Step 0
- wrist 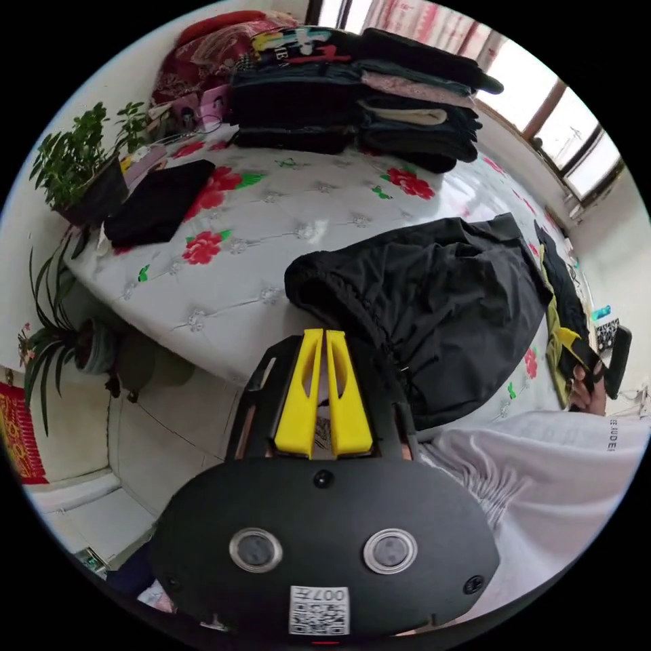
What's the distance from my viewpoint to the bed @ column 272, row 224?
0.299m

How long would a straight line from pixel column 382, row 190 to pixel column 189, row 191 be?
0.453m

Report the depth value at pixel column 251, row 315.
0.248m

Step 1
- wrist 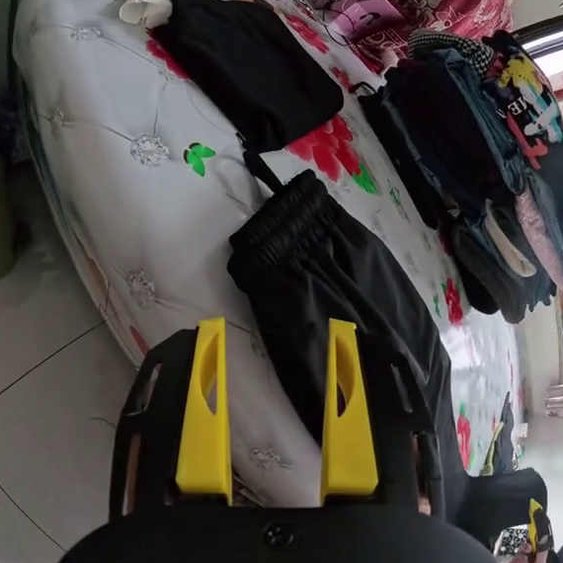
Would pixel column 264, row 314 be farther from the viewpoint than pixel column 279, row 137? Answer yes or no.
No

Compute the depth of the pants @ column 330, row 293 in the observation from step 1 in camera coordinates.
0.218m

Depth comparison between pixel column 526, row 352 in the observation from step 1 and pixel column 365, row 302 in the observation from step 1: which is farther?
Pixel column 526, row 352 in the observation from step 1

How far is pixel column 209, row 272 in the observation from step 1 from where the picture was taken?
0.221m

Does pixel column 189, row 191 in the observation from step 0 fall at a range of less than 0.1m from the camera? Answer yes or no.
No

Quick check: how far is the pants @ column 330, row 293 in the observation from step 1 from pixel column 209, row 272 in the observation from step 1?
0.098m

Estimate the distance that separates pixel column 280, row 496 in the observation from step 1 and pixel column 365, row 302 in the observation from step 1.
0.220m

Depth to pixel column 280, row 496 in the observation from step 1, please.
0.234m

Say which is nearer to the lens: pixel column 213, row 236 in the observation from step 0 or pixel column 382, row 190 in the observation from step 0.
Pixel column 213, row 236 in the observation from step 0

